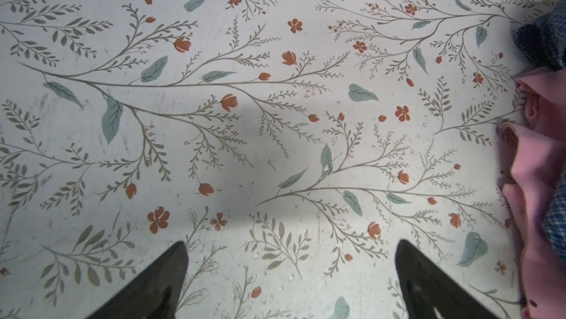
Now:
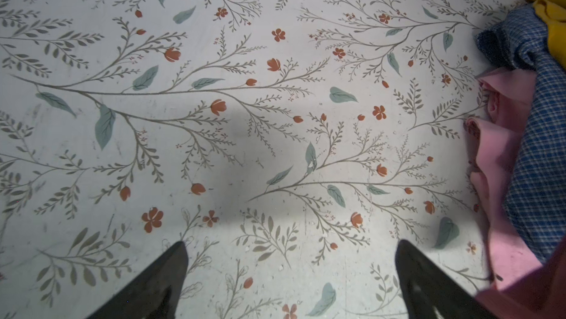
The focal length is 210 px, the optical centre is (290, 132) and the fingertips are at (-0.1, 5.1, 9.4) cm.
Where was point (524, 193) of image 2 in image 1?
out of view
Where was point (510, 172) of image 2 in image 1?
[553, 187]
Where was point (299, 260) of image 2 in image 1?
[311, 271]
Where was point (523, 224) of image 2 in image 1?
out of view
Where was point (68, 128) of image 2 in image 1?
[74, 119]
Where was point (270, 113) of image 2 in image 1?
[284, 110]
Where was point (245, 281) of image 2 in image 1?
[253, 289]
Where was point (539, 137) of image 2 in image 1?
out of view
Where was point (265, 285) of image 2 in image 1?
[274, 295]
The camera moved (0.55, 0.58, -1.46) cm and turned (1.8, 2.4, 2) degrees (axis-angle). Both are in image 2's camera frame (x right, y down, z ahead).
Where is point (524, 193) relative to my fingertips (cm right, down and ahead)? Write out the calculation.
Same point in image 1: out of view, so can't triangulate
Depth by eye ≈ 18.0 cm
Right of the camera ≈ 20.2 cm
Down from the camera ≈ 4.9 cm
Offset = (right, down, depth) − fingertips = (20.2, 4.9, 18.0) − (-0.1, 5.1, 9.4) = (20.3, -0.2, 8.6) cm
Between the fingers? no
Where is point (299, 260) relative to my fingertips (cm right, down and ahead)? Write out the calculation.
Same point in image 1: (311, 271)
Lens distortion: small
With the camera's turn undone = (311, 271) rotated by (-1.8, -2.4, -2) degrees = (308, 279)
Parallax in y = 279 − 260 = 19 px
Pixels from centre = 279 − 132 = 147 px
Depth = (focal length × move down − pixels from centre × move ahead) / parallax = (210 × 0.58 − 147 × (-1.46)) / 19 = (121.8 − (-214.62)) / 19 = 336.42 / 19 = 17.7 cm
Right of the camera ≈ 0.7 cm
Down from the camera ≈ 10.1 cm
Offset = (right, down, depth) − fingertips = (0.7, 10.1, 17.7) − (-0.1, 5.1, 9.4) = (0.8, 5.0, 8.3) cm
Between the fingers? no
